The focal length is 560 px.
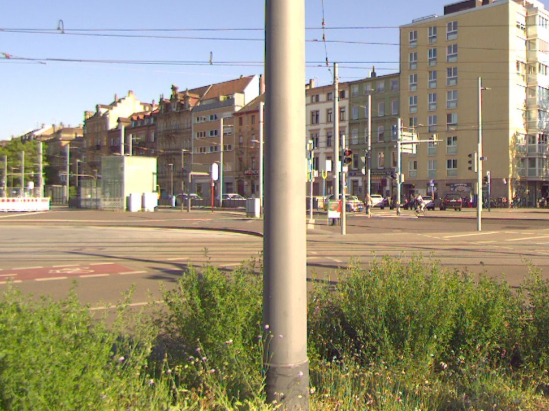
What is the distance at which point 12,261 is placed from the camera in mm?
12878

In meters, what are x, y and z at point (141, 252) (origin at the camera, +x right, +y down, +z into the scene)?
(-3.16, 1.08, 14.33)

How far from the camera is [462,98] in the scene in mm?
63576

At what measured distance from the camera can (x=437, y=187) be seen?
219 ft

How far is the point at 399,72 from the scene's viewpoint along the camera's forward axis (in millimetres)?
70703

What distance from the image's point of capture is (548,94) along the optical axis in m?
63.8

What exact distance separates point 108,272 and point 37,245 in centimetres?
630

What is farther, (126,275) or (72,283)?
(126,275)

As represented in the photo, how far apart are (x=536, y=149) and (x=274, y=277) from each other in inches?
2384

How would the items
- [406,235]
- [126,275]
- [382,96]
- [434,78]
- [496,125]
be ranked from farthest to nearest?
[382,96], [434,78], [496,125], [406,235], [126,275]

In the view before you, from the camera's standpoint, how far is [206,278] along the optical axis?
9854mm

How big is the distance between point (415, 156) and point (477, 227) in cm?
4863

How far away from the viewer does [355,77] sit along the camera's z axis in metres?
76.3

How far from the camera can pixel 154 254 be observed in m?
13.4

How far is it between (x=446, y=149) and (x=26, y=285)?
61.7m

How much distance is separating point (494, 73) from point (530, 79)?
16.8 feet

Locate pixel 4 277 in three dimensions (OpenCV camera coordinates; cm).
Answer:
(-451, 116, 1039)

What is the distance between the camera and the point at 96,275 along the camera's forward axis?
10549 mm

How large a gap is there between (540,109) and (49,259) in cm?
6272

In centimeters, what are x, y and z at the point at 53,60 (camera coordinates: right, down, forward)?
(-748, -485, 2052)

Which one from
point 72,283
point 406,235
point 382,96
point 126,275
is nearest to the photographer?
point 72,283

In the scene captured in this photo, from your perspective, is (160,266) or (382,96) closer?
(160,266)

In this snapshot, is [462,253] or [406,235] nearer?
[462,253]
